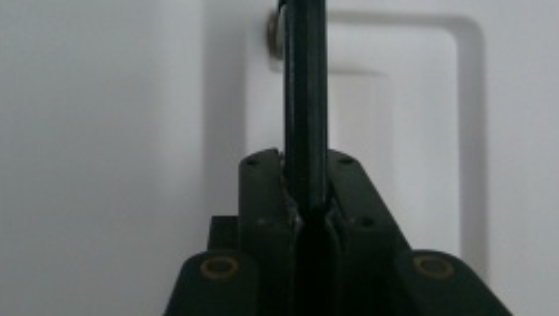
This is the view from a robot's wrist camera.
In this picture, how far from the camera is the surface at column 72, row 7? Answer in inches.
5 in
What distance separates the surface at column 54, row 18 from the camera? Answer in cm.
13 cm
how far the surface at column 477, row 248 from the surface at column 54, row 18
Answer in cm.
15 cm
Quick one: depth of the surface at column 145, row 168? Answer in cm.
14 cm
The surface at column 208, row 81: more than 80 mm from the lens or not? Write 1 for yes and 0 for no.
1
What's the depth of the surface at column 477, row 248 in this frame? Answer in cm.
17 cm
